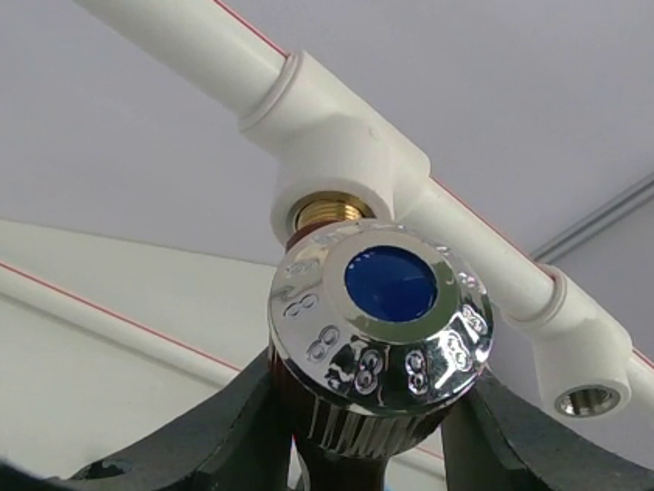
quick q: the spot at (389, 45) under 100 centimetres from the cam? Yep.
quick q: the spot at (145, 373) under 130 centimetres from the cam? Yep.
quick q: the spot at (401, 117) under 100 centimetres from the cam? Yep.
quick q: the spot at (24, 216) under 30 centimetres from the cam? Nope.
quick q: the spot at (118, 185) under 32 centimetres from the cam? Nope.
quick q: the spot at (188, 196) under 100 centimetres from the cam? Yep.
